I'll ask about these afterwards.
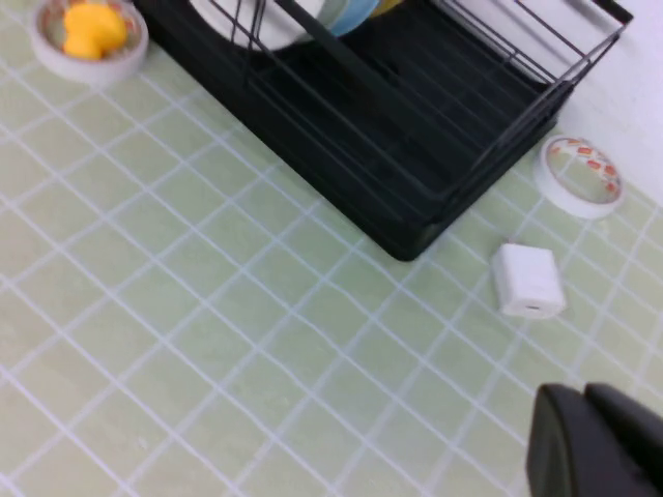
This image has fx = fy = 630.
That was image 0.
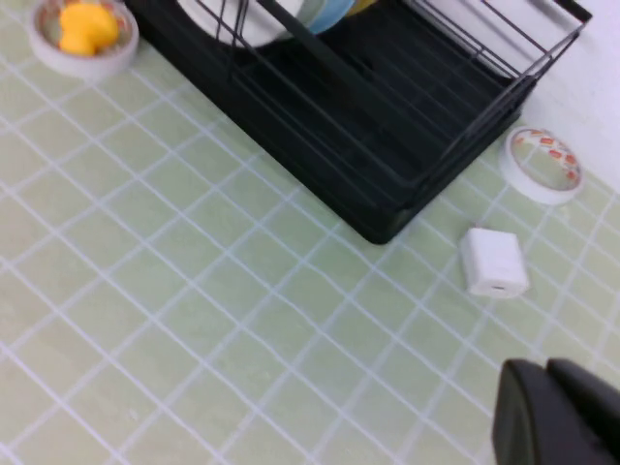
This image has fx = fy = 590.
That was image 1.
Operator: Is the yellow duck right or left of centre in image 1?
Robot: Left
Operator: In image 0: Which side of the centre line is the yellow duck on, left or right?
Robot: Left
